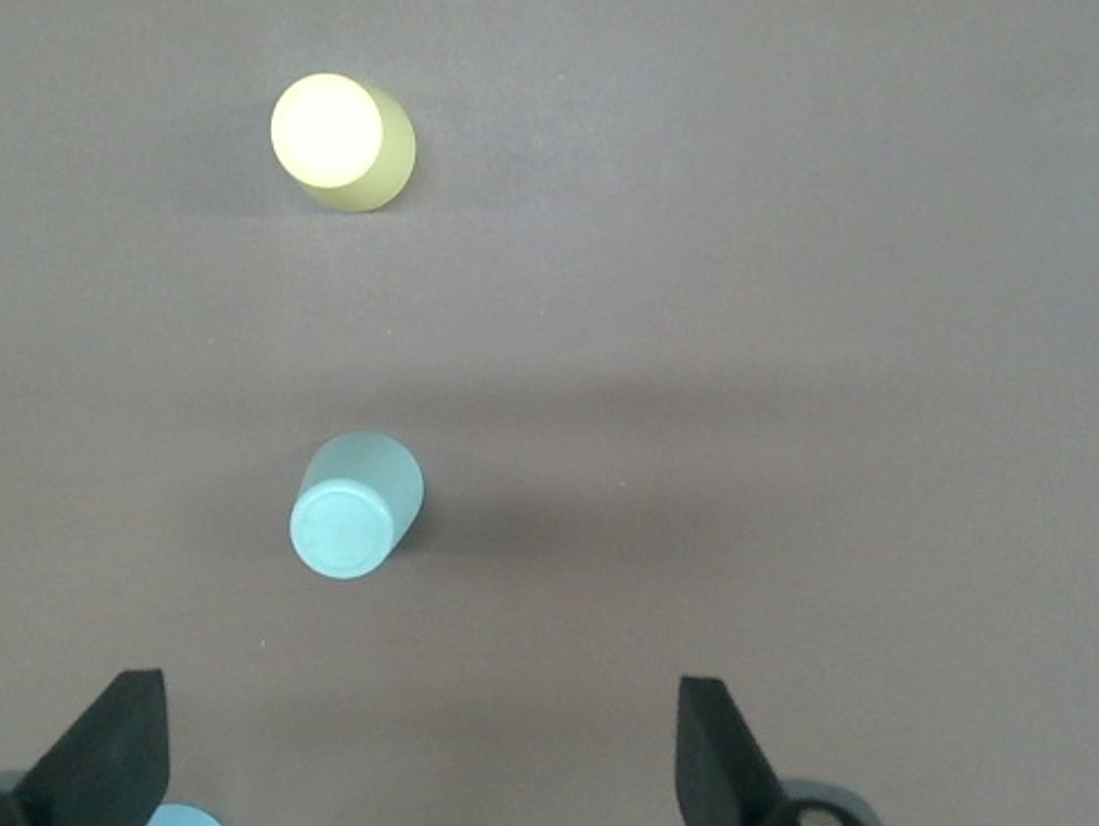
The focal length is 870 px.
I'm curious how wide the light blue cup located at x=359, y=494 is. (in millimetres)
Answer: The light blue cup located at x=359, y=494: about 63 millimetres.
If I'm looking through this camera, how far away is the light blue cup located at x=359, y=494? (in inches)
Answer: That's 18.1 inches.
